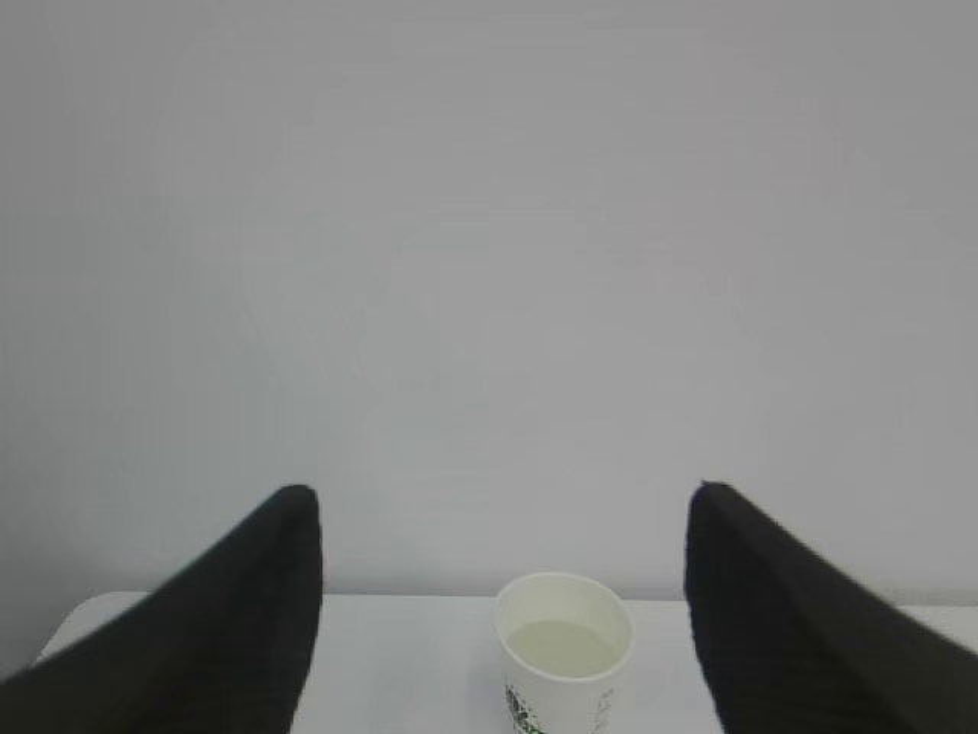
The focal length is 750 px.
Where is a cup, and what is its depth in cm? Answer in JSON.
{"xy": [566, 630], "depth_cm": 48.7}
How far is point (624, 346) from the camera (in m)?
0.550
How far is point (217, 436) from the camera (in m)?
0.594
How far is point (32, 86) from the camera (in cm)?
48.1
